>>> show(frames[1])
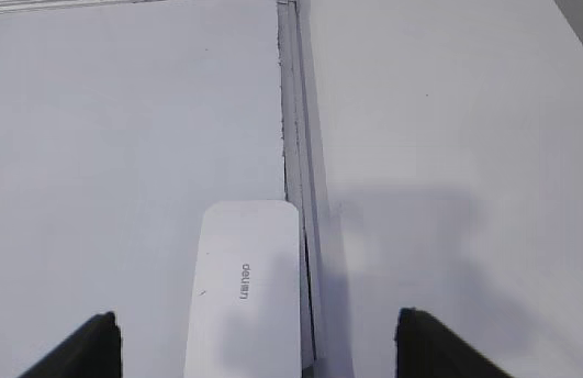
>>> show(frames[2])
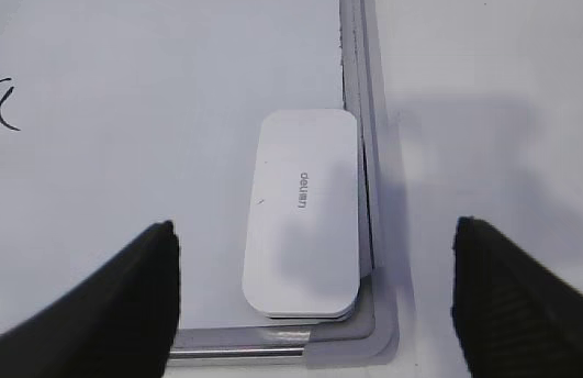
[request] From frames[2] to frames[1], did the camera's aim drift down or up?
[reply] Up.
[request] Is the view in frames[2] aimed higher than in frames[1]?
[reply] No.
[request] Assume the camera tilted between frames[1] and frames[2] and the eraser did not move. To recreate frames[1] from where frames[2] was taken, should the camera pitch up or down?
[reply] Up.
